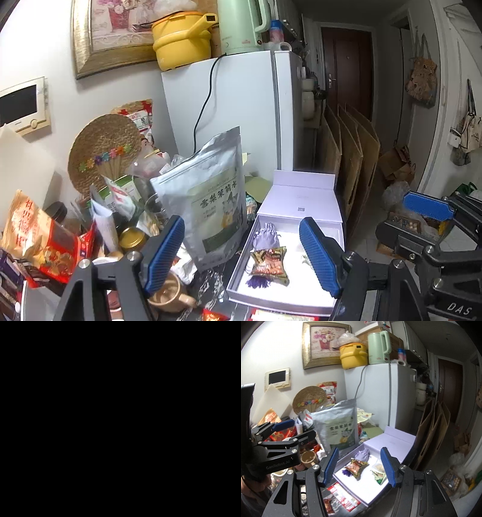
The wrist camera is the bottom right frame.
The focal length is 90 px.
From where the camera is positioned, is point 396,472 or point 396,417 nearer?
point 396,472

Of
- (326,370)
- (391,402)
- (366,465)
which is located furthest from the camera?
(326,370)

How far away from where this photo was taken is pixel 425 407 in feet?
2.27

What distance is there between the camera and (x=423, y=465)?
64.5 centimetres

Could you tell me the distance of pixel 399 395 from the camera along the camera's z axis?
48.3 cm

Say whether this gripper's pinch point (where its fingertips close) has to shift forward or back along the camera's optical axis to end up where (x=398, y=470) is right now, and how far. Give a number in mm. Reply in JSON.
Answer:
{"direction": "back", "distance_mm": 55}

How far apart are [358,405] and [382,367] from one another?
1.235 ft

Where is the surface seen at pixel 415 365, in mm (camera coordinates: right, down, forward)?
(1334, -1403, 1583)

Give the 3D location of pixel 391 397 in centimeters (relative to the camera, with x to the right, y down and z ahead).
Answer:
(18.8, -15.5, 50.7)

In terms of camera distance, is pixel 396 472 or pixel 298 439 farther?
pixel 298 439

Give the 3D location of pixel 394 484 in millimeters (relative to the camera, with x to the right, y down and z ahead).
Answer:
(30, 52, 63)

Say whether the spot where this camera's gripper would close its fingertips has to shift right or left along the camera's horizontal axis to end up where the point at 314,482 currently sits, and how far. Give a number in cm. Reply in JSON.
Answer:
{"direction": "left", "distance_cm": 3.8}

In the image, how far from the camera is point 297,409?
0.52m

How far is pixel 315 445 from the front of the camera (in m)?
0.46

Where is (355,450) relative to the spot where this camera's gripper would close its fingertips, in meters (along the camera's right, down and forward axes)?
(-0.022, 0.094, 0.314)

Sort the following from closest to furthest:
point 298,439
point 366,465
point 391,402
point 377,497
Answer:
point 298,439, point 377,497, point 366,465, point 391,402

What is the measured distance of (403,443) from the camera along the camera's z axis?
0.50 meters

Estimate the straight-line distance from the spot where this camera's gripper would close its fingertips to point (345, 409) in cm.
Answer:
27.4

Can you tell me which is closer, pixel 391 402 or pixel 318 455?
pixel 318 455

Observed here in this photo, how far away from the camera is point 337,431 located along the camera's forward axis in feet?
1.28

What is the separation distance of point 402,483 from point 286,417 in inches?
30.22

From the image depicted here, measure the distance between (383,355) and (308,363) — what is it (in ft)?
1.80

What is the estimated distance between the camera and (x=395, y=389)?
0.47 m

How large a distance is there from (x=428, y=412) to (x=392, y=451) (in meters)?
0.62

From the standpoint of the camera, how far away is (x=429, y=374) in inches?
69.13

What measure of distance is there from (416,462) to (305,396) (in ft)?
2.90

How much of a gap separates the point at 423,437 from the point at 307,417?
2.644ft
